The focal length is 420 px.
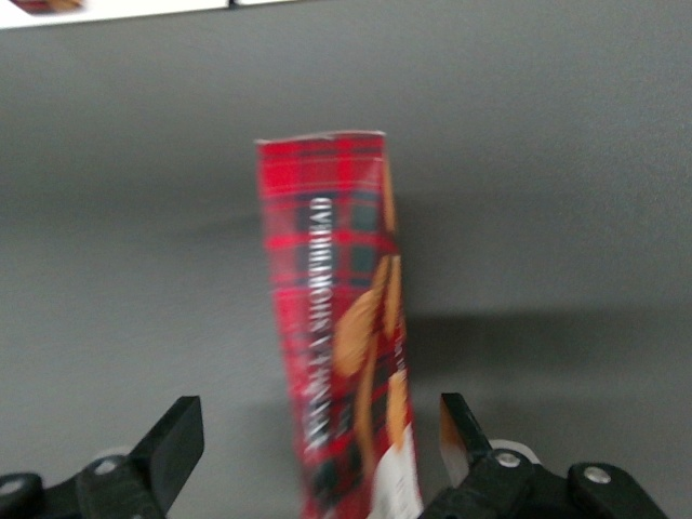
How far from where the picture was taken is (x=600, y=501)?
0.088 meters

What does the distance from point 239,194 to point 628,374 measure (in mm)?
233

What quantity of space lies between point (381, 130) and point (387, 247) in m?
0.120

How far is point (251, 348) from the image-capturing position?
0.235 meters

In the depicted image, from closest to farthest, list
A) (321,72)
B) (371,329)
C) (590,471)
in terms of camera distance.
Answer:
1. (590,471)
2. (371,329)
3. (321,72)

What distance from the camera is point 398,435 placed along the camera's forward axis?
20.1 cm

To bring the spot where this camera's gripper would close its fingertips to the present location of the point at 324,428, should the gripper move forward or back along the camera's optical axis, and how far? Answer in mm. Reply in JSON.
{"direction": "back", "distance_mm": 41}

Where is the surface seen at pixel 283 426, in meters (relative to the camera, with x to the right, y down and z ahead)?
(-0.036, 0.089, 0.230)

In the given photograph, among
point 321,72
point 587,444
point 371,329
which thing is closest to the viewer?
point 371,329

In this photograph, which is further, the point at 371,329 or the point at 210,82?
the point at 210,82

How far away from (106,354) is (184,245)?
77 millimetres

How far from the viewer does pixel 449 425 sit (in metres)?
0.132

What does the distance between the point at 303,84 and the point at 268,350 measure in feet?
0.509

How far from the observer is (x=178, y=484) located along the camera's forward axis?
0.423ft

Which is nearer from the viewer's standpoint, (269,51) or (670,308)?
(670,308)

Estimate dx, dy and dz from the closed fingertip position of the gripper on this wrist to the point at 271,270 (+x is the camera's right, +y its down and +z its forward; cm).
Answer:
(-3.1, -4.9, 7.4)

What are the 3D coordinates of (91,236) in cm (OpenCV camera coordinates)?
(-15.3, -1.7, 24.8)

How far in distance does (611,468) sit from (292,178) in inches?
4.27

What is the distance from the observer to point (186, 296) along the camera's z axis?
24.0cm

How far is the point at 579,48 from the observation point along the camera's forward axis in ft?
0.767

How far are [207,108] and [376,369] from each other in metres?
0.188

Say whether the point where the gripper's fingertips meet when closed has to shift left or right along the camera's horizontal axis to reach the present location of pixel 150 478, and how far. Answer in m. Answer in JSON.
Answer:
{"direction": "left", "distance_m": 0.041}

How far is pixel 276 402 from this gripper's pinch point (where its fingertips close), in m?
0.077

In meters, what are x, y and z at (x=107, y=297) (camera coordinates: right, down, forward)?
(-0.141, 0.019, 0.244)

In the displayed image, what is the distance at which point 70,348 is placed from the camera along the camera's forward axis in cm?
24.3

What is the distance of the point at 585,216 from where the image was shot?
0.226 meters
